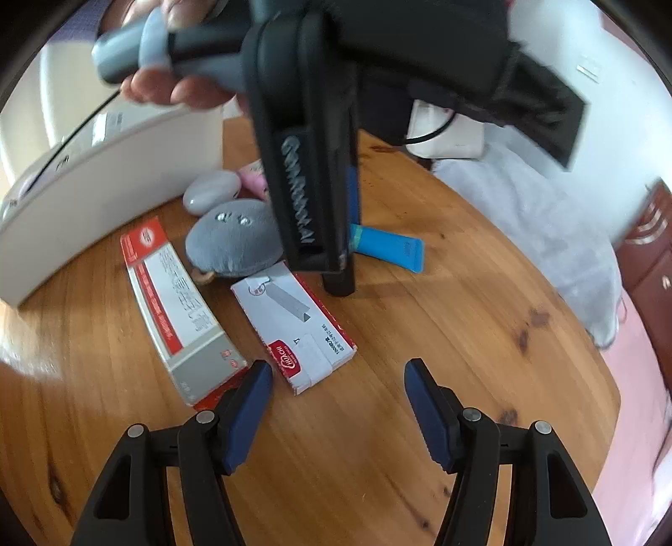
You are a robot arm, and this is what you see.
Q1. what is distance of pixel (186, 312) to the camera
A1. approximately 112 millimeters

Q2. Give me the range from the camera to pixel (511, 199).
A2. approximately 463 millimeters

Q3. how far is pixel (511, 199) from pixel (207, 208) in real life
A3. approximately 584 millimeters

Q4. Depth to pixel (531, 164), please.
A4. approximately 653 millimeters

